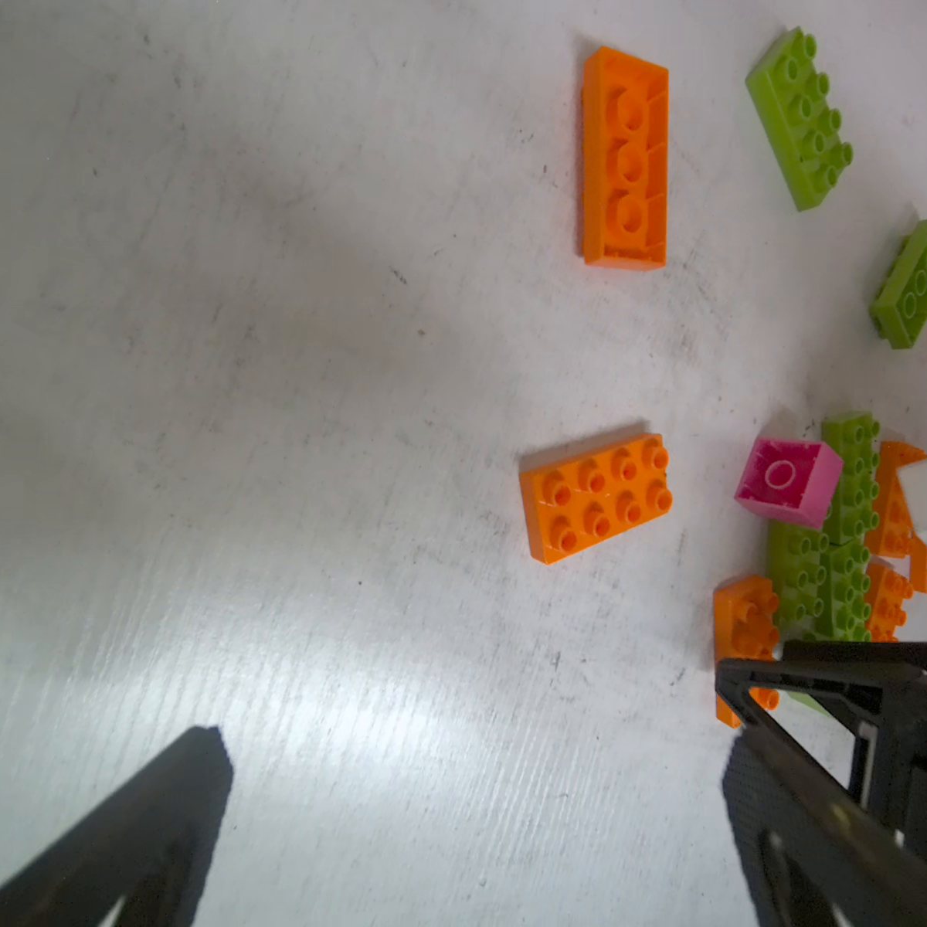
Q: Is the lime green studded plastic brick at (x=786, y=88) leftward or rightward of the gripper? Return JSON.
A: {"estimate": "right"}
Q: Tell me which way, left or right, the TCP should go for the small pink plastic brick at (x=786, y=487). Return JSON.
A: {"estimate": "right"}
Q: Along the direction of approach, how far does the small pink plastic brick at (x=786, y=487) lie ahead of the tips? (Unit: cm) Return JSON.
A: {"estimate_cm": 13.9}
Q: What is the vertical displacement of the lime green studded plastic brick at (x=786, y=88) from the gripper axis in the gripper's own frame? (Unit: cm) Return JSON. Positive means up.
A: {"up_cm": 12.2}
